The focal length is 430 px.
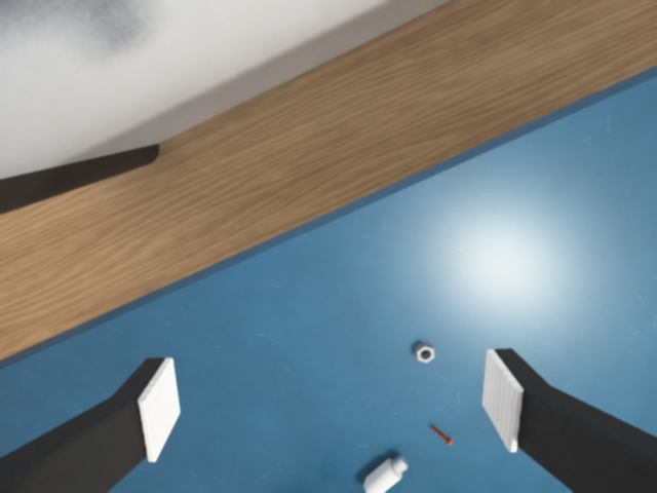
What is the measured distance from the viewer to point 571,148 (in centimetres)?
36.3

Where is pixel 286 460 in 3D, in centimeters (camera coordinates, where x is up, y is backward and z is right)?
(-22.8, -45.6, -4.4)

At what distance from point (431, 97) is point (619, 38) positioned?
0.44 meters

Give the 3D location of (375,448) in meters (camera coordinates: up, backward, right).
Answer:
(-0.214, -0.454, 0.050)

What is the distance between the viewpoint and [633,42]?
98.5cm

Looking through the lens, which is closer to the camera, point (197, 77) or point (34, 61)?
point (34, 61)

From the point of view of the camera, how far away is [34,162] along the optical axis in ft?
1.66

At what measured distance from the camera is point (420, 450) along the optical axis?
45.7 centimetres

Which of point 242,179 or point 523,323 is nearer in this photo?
point 523,323

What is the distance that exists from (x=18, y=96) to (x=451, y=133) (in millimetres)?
930

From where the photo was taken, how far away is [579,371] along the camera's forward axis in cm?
43.2

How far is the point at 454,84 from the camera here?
1.00m

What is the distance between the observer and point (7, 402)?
1.388 ft

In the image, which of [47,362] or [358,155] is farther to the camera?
[358,155]

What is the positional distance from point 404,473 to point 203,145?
0.84 m

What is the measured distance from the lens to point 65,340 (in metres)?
0.40

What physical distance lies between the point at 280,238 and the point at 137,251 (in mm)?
841
